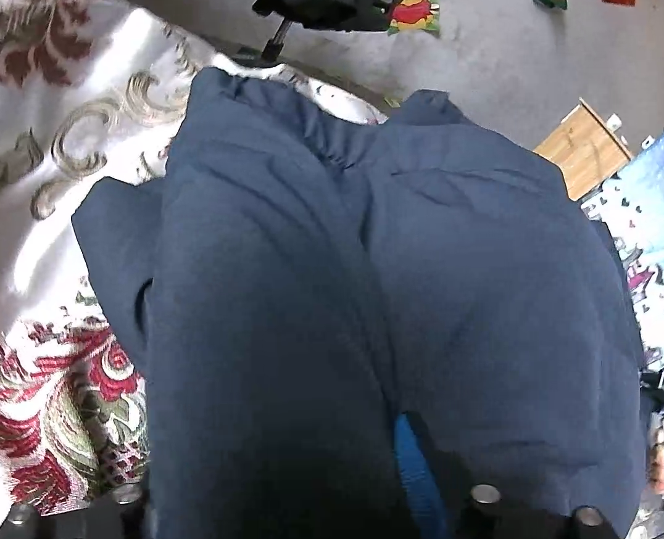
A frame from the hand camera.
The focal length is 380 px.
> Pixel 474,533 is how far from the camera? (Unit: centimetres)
I'd say 6.0 centimetres.
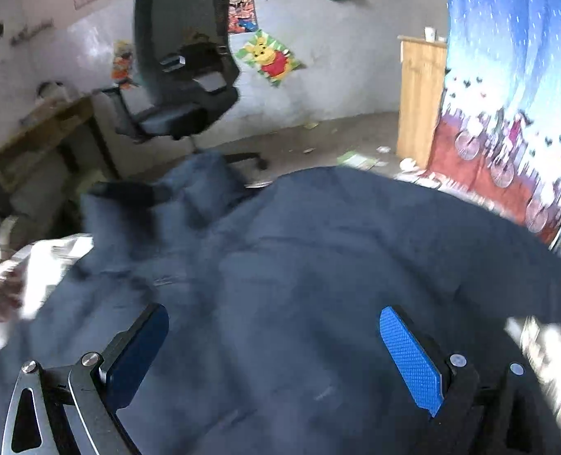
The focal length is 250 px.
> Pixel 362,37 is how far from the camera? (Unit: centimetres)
I'd say 146.1 centimetres.
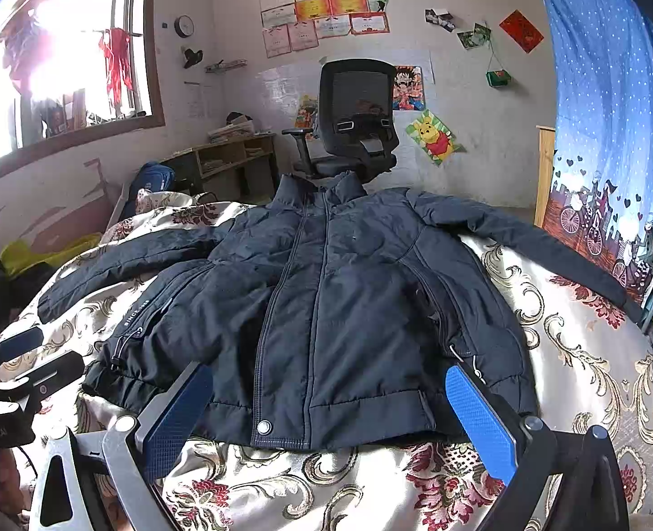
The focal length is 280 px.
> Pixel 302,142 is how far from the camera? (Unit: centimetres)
I'd say 127.6 centimetres.
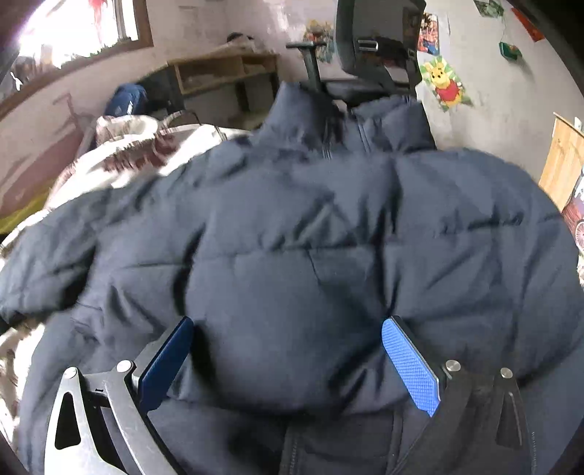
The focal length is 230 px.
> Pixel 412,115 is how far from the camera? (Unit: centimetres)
I'd say 22.4 centimetres.
